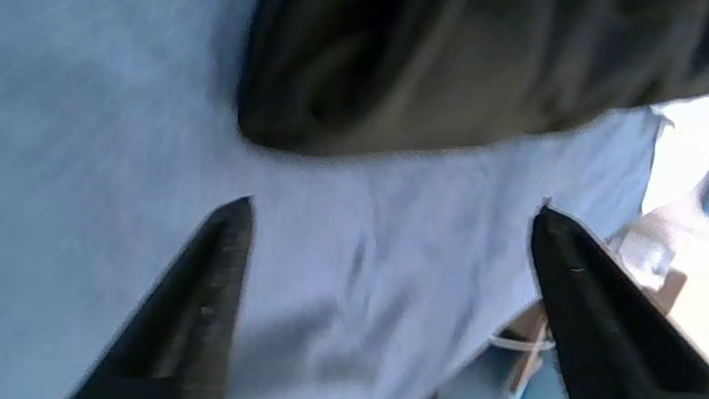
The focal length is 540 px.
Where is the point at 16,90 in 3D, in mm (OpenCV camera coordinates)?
(-95, -30, 151)

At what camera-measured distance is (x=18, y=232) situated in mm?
165

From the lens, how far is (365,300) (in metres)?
0.34

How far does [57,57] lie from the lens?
0.514ft

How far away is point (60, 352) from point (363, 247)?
0.556ft

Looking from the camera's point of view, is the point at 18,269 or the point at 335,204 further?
the point at 335,204

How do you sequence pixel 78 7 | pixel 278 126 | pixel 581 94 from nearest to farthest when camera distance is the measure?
pixel 78 7, pixel 278 126, pixel 581 94

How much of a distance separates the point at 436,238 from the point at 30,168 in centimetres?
26.7

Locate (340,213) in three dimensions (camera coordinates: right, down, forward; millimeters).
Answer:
(-7, 8, 286)

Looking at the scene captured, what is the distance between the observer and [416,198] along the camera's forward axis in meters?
0.34

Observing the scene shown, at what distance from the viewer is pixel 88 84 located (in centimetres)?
16.6

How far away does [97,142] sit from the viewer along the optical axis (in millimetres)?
174

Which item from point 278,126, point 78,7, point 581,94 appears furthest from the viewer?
point 581,94

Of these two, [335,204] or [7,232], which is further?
[335,204]

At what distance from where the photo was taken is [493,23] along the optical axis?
0.24 m

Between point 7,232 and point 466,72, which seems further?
point 466,72

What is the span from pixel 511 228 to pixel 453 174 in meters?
0.14

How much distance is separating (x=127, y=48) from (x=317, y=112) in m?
0.07

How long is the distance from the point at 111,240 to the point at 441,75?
0.14 m

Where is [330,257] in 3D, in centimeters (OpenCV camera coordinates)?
(-1.3, 3.2, 29.3)

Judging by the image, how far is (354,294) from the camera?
1.065 feet

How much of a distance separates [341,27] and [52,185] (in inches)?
4.62

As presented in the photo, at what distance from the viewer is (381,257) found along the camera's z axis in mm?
331
